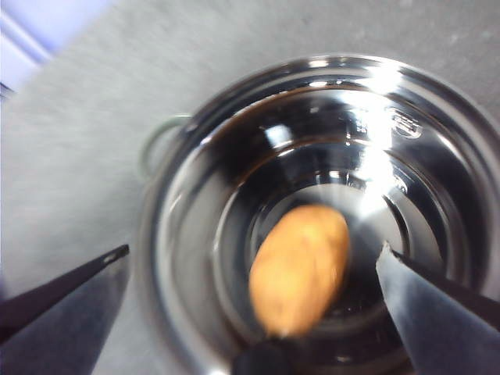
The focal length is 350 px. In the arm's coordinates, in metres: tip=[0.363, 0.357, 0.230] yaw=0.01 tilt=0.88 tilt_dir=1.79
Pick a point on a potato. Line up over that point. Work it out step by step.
Potato: pixel (299, 266)
Spot straight below the gripper: (293, 301)
Error right in the picture ≈ 0.005 m
Error up in the picture ≈ 0.022 m
Picture right, in the arm's axes = (cos(yaw), sin(yaw)) = (cos(0.01), sin(0.01)) = (1.000, 0.010)
Picture up, in the arm's axes = (-sin(yaw), cos(yaw)) = (-0.010, 1.000)
Move = error right · picture right + error up · picture up = 0.005 · (1.000, 0.010) + 0.022 · (-0.010, 1.000) = (0.005, 0.022) m
Goal = tip + move = (0.363, 0.357) + (0.005, 0.022) = (0.368, 0.379) m
Distance to move = √(0.005² + 0.022²) = 0.023 m
Lined up before the move (within 0.02 m)? 0.023 ≥ 0.02, so no
